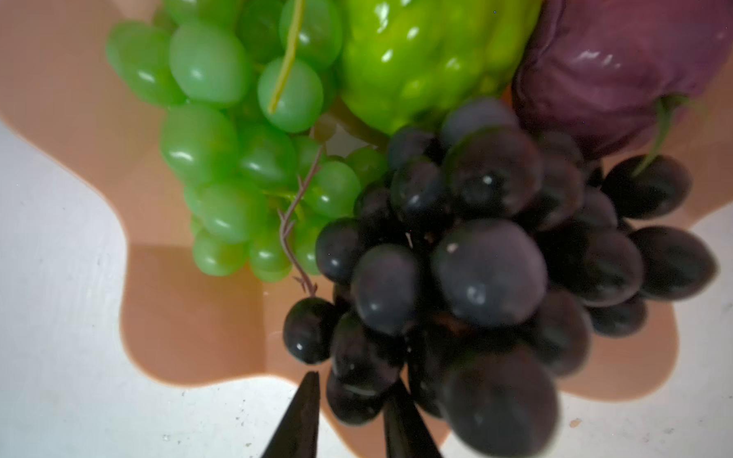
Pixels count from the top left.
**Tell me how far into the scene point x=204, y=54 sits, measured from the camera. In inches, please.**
about 2.5 inches

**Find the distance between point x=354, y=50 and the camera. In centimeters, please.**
about 7.9 centimeters

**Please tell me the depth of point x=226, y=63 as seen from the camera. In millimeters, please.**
about 66 millimeters

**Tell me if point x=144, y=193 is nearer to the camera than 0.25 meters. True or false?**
true

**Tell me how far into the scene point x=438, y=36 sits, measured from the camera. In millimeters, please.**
about 74 millimeters

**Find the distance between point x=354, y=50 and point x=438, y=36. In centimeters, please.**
about 2.3 centimeters

